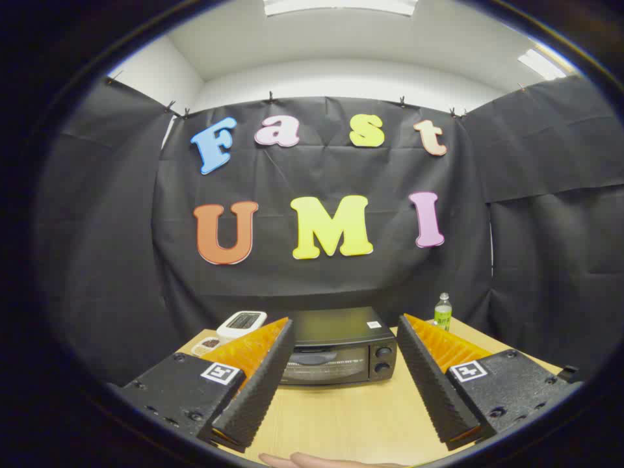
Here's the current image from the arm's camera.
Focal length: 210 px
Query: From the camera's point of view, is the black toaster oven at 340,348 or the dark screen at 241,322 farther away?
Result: The dark screen
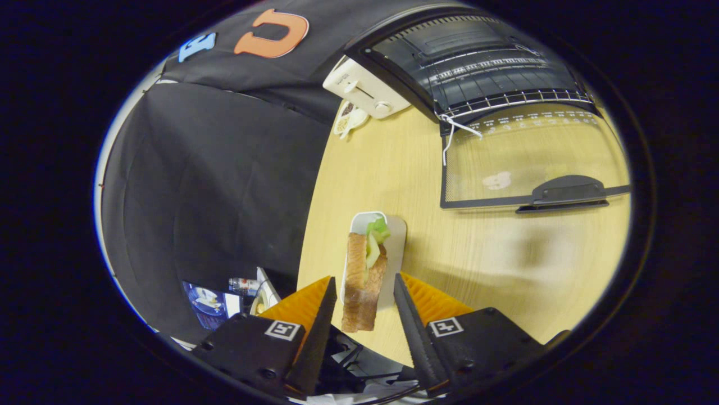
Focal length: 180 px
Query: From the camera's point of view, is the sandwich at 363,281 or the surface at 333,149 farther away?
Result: The surface at 333,149
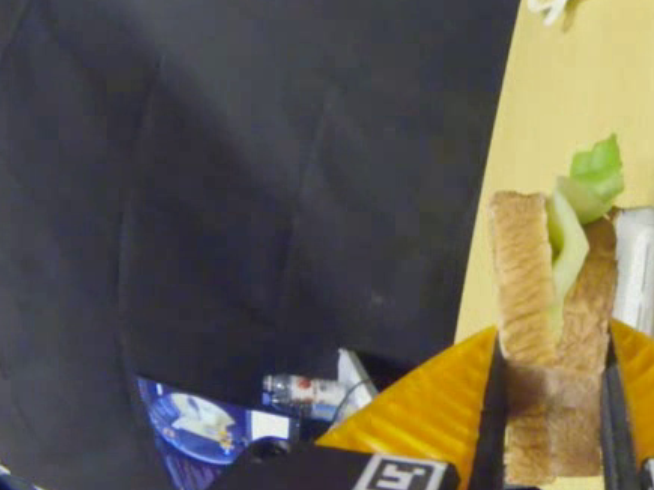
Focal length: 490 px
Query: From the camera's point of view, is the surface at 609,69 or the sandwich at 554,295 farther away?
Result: The surface at 609,69
